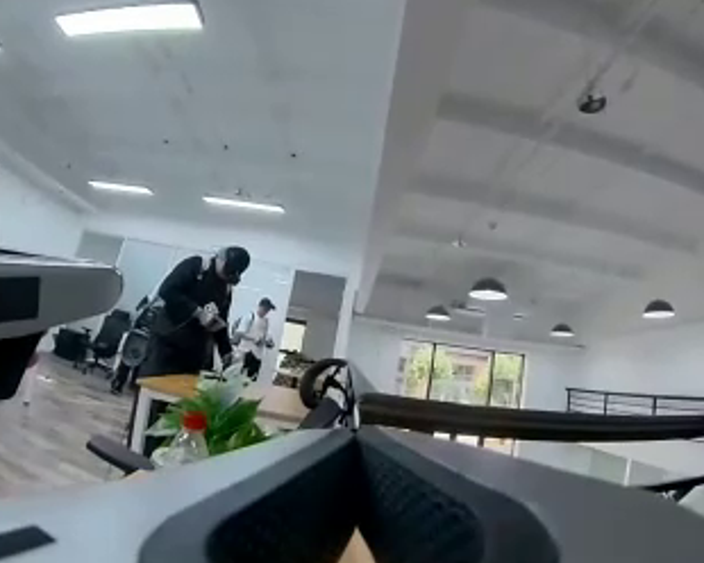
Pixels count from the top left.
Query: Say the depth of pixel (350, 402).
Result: 1094mm.
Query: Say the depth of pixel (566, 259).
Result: 6018mm.
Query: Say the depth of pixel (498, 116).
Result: 3269mm.
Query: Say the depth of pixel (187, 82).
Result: 3332mm.
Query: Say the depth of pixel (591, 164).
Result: 3551mm.
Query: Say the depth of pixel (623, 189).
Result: 3812mm.
